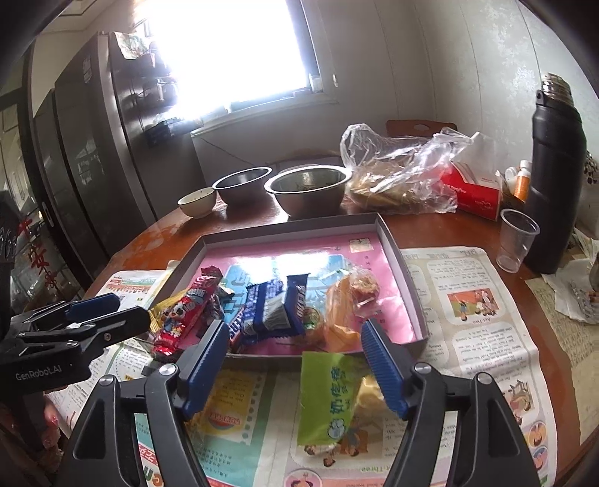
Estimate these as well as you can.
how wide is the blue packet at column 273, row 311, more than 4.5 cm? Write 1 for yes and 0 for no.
1
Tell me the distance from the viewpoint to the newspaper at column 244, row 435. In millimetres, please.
about 151 mm
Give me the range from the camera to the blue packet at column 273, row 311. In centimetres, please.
about 18.6 cm
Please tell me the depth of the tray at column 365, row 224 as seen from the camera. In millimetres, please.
about 342 mm
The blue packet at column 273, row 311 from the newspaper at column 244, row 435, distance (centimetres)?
about 11.5 cm
